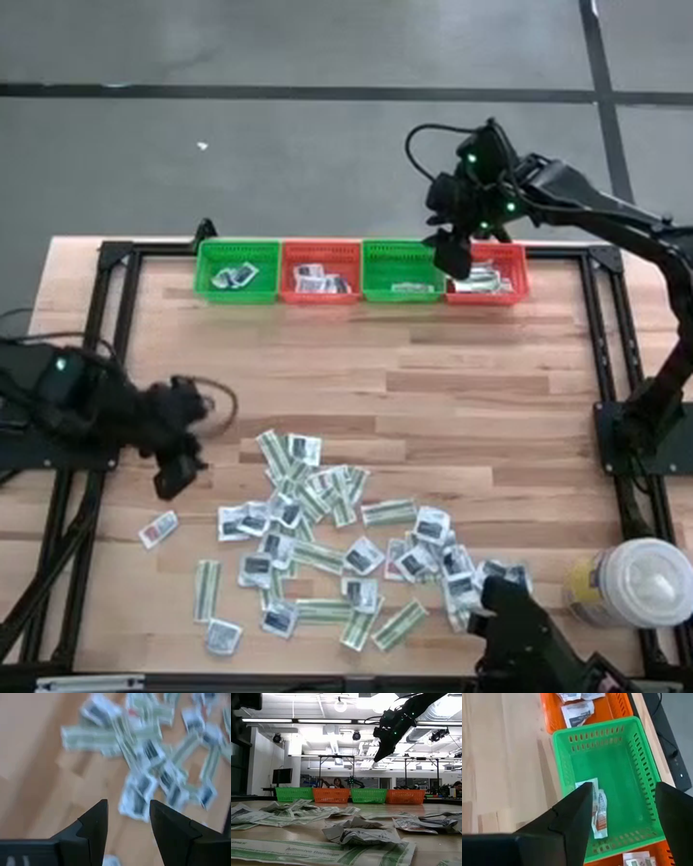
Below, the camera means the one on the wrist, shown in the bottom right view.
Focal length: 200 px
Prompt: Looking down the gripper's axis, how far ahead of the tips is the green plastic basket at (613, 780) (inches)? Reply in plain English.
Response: The gripper's remaining advance to be level with the green plastic basket at (613, 780) is 6.3 inches.

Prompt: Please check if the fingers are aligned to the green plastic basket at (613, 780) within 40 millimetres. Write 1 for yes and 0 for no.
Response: 0

